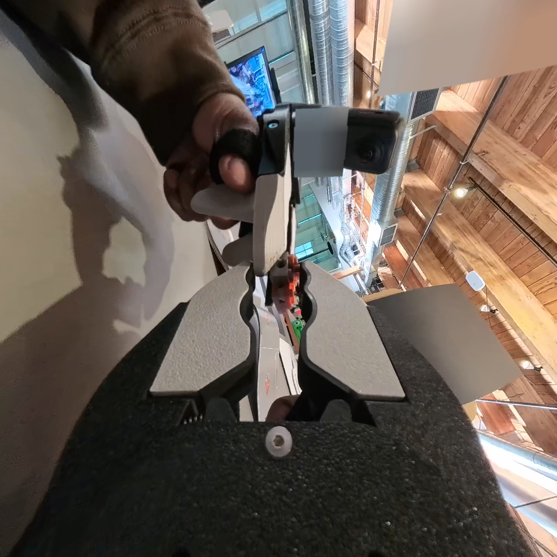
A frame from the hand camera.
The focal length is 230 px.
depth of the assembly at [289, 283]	5.1 inches.
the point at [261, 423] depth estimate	2.1 inches.
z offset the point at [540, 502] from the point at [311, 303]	114.6 inches.
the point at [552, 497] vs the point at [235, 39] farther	The point at [235, 39].
